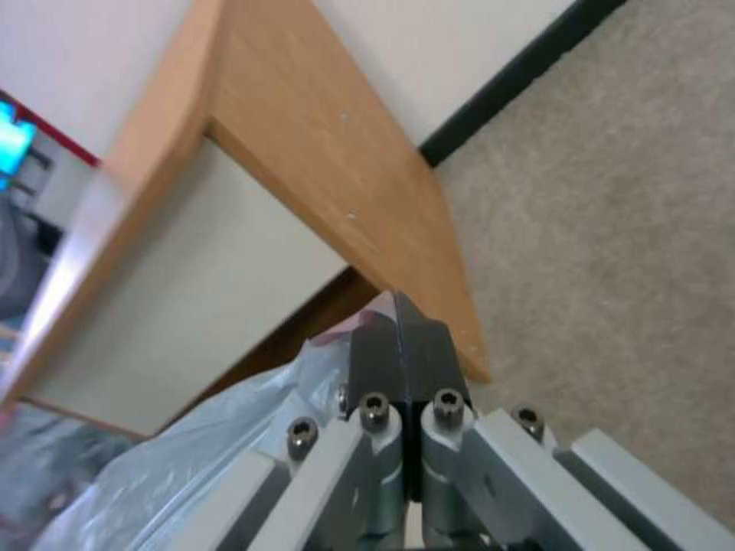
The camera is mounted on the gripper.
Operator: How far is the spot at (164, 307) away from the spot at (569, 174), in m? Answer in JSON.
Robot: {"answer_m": 0.554}
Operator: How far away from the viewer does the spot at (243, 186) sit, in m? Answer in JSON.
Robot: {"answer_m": 0.293}
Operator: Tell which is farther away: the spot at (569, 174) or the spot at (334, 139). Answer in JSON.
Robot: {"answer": "spot at (569, 174)"}
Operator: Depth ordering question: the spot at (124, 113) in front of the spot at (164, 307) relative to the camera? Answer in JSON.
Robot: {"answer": false}
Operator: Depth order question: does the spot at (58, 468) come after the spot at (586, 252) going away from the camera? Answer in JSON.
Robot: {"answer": true}
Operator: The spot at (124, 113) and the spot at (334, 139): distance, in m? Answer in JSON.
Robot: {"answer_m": 0.427}
